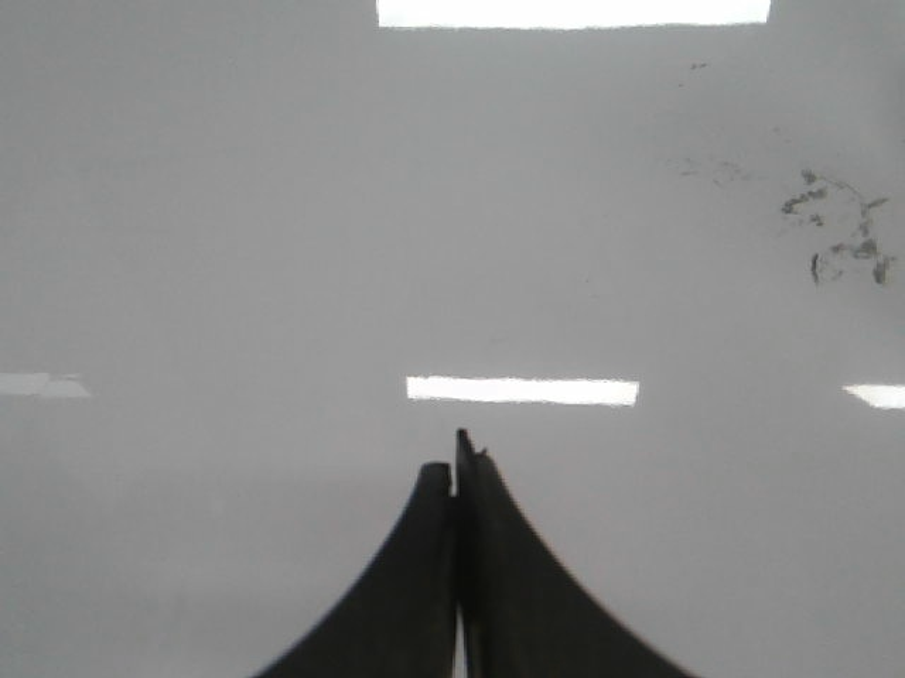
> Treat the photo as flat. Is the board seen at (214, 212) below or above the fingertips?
above
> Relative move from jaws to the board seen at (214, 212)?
12 centimetres to the left, 0 centimetres up and 24 centimetres forward
